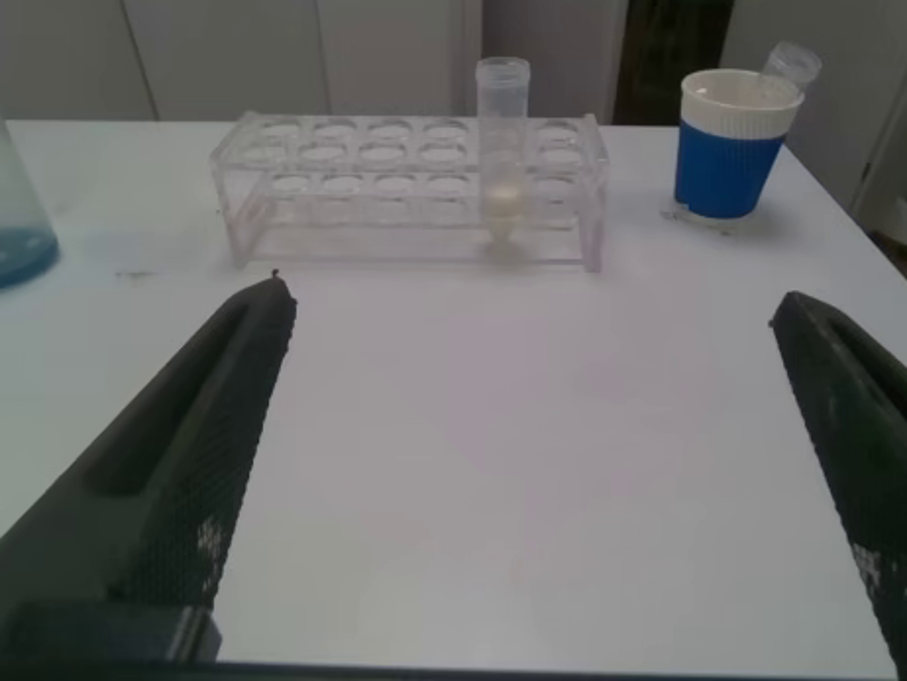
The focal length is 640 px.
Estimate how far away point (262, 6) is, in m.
1.252
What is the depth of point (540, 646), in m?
0.231
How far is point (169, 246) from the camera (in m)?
0.437
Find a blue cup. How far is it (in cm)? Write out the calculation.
Pixel: (741, 104)
Opposite edges: (733, 220), (743, 71)
Apparent span = sqrt((743 - 733)^2 + (220 - 71)^2) = 149 px
Real span ≈ 10.4 cm
Depth = focal length * real span / apparent span = 640 * 10.4 / 149 = 44.7 cm
